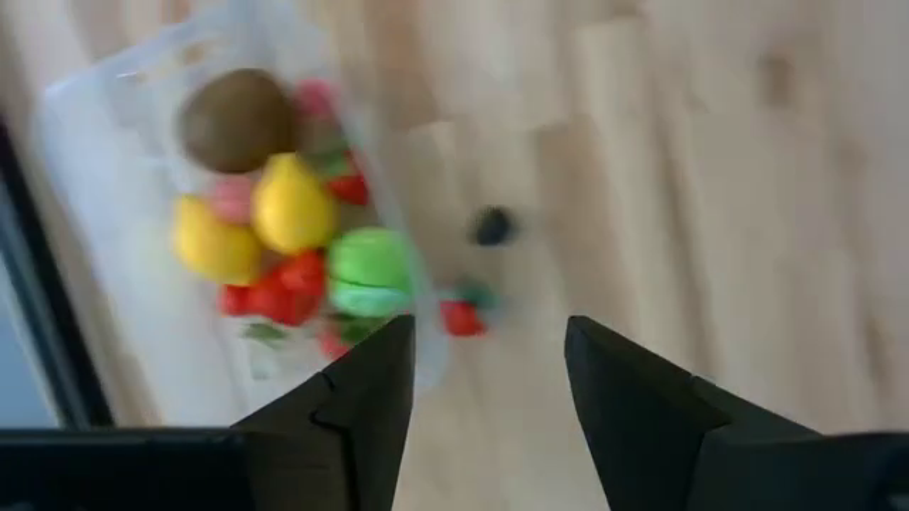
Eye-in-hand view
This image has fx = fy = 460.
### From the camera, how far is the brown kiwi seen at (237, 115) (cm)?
24.1 centimetres

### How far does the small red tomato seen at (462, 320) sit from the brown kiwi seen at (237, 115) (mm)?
167 millimetres

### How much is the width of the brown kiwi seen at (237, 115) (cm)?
6.1 centimetres

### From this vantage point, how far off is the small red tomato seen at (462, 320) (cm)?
27.5 centimetres

